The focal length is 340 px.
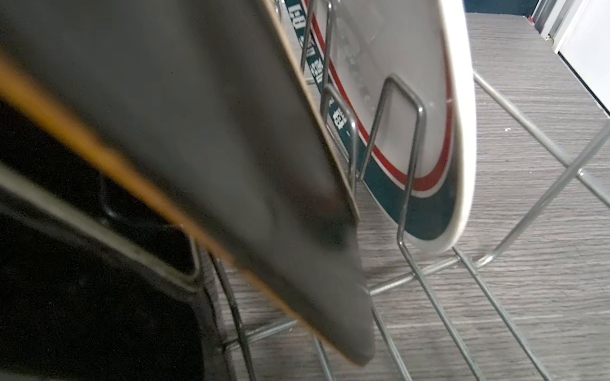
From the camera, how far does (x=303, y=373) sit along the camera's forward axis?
0.454ft

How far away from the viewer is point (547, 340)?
0.145 m

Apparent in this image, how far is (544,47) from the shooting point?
1.091 feet

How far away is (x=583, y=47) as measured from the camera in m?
0.371

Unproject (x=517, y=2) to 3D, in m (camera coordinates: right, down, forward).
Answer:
(0.254, -0.208, 0.407)

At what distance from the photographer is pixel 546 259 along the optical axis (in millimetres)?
175

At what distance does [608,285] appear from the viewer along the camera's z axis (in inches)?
6.46

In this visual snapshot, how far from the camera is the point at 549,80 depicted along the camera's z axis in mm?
295

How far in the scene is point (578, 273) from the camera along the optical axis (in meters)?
0.169

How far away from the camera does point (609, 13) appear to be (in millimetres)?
341

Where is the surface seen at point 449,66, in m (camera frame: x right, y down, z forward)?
(0.030, -0.023, 0.070)
